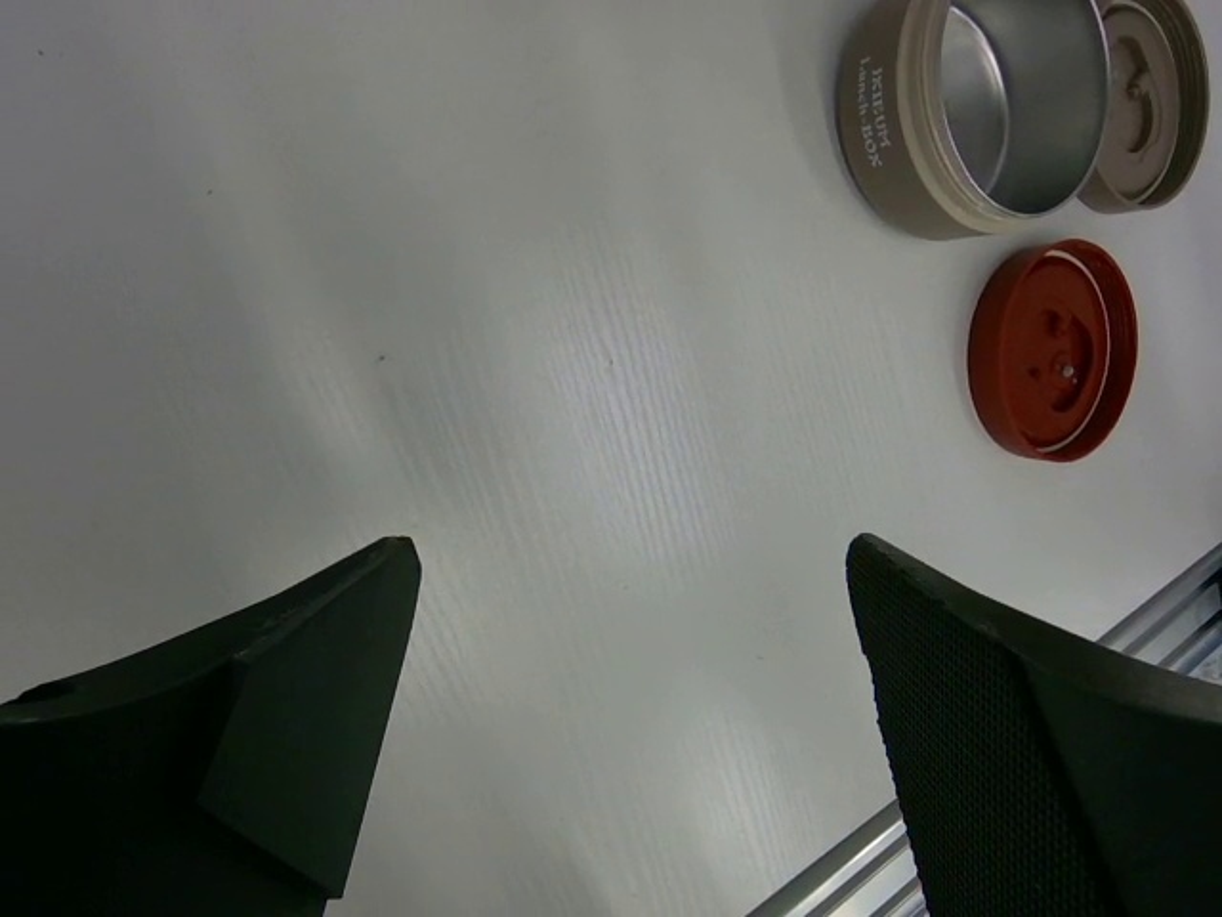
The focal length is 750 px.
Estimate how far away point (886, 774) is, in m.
0.387
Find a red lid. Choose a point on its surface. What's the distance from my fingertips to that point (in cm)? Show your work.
Where the fingertips would meet: pixel (625, 556), depth ≈ 14.9 cm
Red lid: pixel (1054, 323), depth ≈ 40.1 cm
Forward = object depth − fingertip depth = 40.1 − 14.9 = 25.2 cm
Right of the fingertips ≈ 23.5 cm
Down from the fingertips ≈ -9.3 cm
Straight-line distance = √(forward² + right² + down²) = √(25.2² + 23.5² + (-9.3)²) = 35.7 cm
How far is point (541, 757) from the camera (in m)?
0.294
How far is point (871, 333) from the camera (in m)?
0.349
